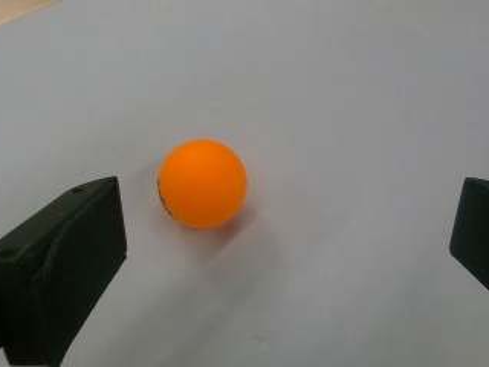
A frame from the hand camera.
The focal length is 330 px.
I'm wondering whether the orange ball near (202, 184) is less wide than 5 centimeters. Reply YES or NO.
YES.

